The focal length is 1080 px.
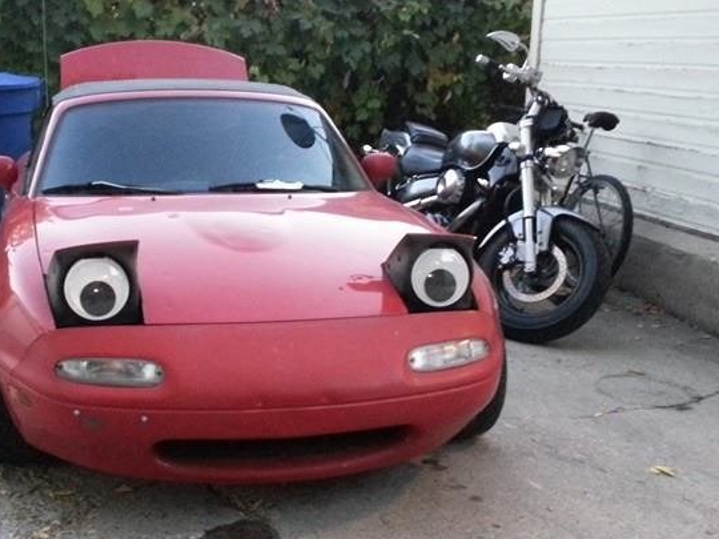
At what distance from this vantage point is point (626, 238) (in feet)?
21.9

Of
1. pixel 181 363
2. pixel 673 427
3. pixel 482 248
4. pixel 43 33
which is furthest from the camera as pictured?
pixel 43 33

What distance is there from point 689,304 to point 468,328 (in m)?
3.26

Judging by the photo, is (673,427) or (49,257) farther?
(673,427)

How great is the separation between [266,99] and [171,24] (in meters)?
4.31

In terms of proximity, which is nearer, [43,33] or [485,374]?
[485,374]

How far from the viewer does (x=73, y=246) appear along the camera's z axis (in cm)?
336

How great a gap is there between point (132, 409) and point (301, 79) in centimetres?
665

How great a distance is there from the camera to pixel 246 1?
30.0ft

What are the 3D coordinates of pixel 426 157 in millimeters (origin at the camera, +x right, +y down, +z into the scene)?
(462, -778, 7607)

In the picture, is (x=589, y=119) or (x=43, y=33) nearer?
(x=589, y=119)

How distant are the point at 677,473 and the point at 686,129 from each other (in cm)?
325

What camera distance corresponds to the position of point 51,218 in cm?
395

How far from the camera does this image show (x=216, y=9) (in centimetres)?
899

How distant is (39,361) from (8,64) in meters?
6.19

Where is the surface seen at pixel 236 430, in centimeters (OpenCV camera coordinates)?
(-37, 48, 317)

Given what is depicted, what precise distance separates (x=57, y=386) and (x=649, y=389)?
3.11 meters

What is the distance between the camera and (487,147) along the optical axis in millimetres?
6756

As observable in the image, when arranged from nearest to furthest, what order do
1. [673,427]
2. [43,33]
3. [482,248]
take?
1. [673,427]
2. [482,248]
3. [43,33]

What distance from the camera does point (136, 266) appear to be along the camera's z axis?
10.9ft

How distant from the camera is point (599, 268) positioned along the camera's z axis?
18.8ft

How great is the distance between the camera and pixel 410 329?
3.44 m

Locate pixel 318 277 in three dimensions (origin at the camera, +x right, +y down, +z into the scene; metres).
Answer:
(-0.13, 0.03, 3.53)
